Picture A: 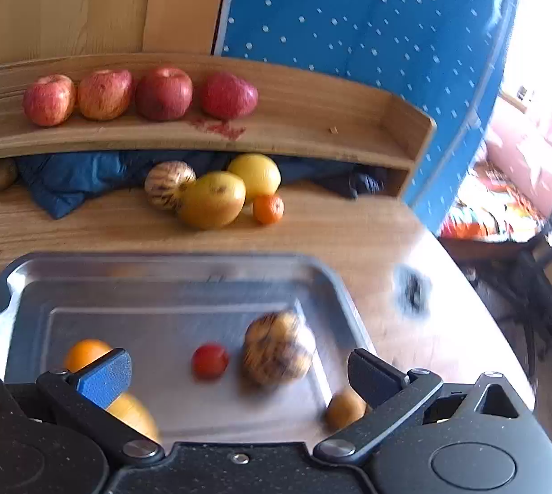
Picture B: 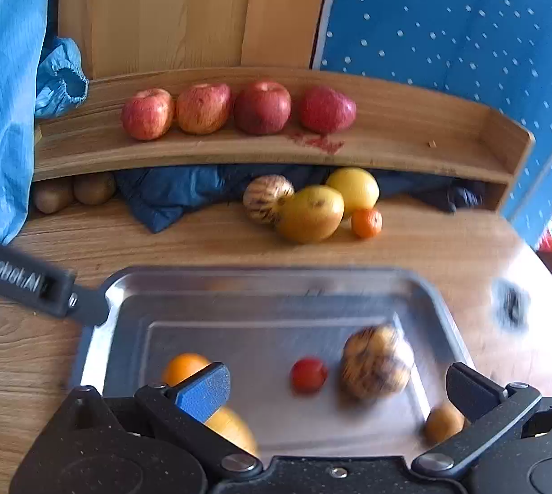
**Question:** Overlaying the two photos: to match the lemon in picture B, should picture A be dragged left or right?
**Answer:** right

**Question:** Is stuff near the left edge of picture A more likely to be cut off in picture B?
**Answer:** no

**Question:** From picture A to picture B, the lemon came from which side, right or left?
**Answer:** left

